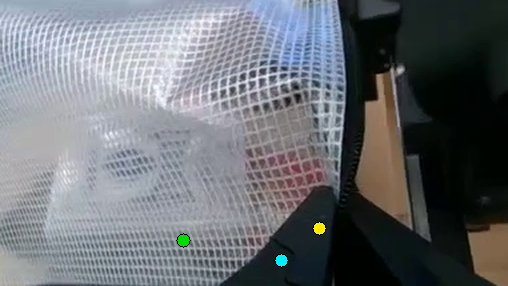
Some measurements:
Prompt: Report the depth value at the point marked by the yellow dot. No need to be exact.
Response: 0.08 m

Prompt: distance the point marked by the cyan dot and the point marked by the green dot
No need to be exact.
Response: 0.09 m

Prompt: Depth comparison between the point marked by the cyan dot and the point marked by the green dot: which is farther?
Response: the point marked by the green dot

